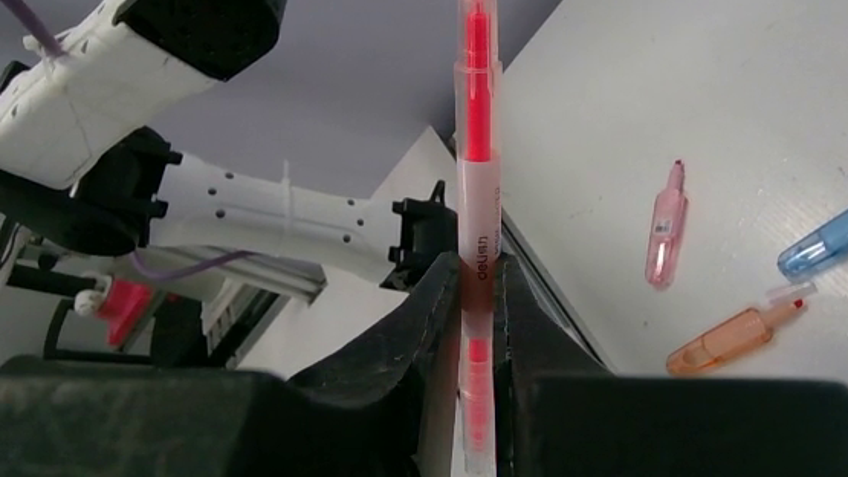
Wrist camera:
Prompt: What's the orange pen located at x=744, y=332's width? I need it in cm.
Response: about 2.6 centimetres

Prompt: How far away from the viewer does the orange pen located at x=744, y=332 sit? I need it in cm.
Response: about 44.0 centimetres

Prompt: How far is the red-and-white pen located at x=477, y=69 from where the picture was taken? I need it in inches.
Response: about 4.9 inches

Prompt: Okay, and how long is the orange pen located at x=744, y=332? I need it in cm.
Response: about 11.0 centimetres

